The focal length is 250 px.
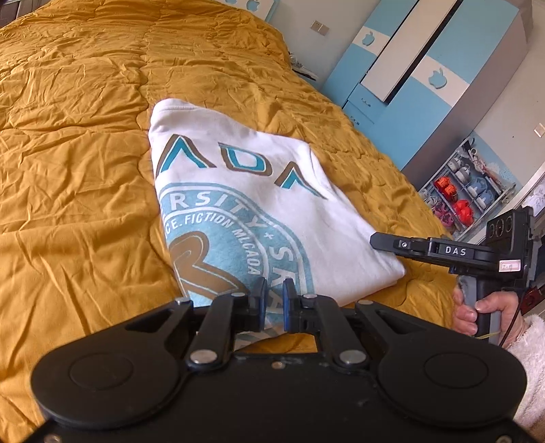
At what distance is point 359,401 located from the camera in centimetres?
4.5

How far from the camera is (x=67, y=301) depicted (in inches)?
4.98

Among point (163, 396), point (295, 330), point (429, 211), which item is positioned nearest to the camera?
point (163, 396)

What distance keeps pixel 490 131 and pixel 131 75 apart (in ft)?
7.229

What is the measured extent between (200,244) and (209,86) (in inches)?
17.20

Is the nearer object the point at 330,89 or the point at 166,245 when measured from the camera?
the point at 166,245

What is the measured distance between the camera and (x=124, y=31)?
65.0 cm

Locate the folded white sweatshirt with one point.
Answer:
[272, 211]

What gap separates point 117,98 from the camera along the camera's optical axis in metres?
0.321

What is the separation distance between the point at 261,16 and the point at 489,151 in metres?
1.976

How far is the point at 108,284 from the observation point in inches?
6.11

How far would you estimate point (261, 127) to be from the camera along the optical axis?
462mm

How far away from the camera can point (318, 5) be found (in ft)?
4.871

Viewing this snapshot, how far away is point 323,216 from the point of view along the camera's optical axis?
0.270 metres

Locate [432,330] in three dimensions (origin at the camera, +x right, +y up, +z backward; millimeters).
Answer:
(49, -35, -66)

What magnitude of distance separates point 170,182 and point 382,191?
1.361 feet

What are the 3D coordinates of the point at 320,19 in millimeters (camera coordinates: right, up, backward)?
(338, 1687, -1595)

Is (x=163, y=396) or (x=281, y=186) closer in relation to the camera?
(x=163, y=396)
